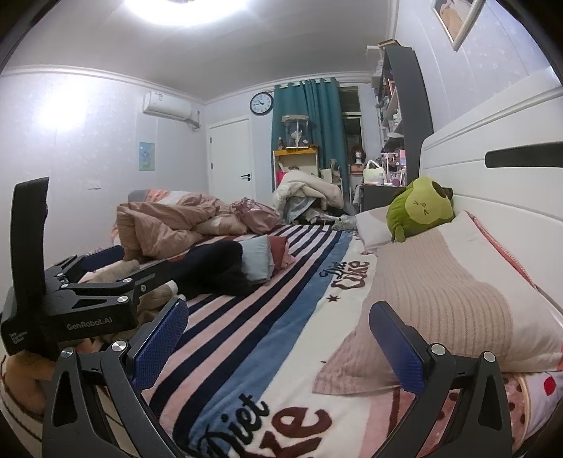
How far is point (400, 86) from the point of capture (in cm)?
115.0

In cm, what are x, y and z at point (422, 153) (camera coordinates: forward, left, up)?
(120.2, -103.5, 61.0)

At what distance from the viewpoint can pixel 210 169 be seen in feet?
12.220

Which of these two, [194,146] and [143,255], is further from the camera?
[194,146]

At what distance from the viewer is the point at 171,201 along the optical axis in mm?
1289

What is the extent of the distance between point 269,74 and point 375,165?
2.261 metres

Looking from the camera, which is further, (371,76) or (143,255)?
(371,76)

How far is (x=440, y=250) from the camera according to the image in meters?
0.510

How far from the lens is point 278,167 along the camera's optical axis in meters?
3.153

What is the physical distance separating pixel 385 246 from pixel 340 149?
2484 mm

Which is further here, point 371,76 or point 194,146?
point 194,146

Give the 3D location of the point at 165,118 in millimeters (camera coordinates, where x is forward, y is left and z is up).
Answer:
(2658, 1727, 1867)

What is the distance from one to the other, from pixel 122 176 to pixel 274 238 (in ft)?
8.239

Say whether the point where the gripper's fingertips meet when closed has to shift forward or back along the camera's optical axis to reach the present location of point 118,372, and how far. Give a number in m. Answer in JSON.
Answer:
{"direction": "back", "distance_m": 0.077}

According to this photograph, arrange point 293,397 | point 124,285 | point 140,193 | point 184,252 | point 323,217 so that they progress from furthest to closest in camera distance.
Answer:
point 323,217 > point 140,193 > point 184,252 > point 293,397 > point 124,285

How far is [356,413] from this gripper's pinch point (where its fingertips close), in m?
0.235

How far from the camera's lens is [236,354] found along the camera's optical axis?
354 millimetres

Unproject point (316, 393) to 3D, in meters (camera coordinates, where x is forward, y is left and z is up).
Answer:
(0.257, -0.059, -0.227)

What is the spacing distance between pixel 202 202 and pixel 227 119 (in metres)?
2.749

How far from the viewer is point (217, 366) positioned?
1.047 ft

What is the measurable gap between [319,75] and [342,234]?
2.922 metres

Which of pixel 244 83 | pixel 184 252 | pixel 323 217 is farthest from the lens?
pixel 244 83

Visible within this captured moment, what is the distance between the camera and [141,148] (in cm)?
237.8

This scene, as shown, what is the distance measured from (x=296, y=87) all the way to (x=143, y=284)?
3.624m

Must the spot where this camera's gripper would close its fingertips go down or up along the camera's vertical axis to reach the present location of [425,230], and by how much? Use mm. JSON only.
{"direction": "up", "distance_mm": 67}

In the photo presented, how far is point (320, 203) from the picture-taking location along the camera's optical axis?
210.4cm

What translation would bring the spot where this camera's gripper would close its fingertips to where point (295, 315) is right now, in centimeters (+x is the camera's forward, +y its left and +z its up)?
(35.3, -4.2, -14.0)
